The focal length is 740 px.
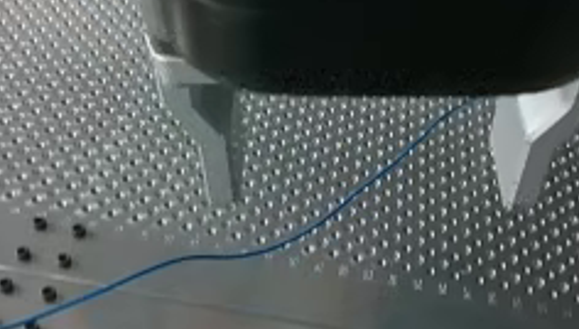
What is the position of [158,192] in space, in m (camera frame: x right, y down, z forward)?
(-0.108, 0.023, 0.622)

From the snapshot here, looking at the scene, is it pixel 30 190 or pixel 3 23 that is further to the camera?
pixel 3 23

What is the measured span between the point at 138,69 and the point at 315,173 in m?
0.210

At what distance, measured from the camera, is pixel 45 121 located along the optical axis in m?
0.666

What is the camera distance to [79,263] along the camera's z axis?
0.561 meters

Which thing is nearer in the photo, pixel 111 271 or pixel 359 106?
pixel 111 271

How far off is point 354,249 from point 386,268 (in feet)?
0.099

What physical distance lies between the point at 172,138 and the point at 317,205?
5.72 inches

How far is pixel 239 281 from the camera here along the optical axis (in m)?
0.567

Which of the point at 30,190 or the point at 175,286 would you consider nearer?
the point at 175,286

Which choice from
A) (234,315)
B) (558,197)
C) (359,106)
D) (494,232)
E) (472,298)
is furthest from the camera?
(359,106)

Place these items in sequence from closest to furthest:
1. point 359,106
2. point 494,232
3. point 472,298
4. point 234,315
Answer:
point 234,315 → point 472,298 → point 494,232 → point 359,106

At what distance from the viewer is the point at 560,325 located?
0.575 metres

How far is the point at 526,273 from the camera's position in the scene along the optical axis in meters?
0.608

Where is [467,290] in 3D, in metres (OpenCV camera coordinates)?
(0.141, 0.100, 0.588)

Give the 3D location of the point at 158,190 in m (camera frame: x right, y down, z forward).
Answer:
(-0.109, 0.021, 0.624)

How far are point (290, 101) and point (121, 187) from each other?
19.6cm

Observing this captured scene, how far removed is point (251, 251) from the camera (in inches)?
23.19

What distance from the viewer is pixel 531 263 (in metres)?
0.618

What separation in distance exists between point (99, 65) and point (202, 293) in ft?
0.946

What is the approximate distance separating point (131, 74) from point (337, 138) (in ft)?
0.690

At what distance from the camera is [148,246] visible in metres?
0.581

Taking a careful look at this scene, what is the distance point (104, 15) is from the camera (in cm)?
79.3
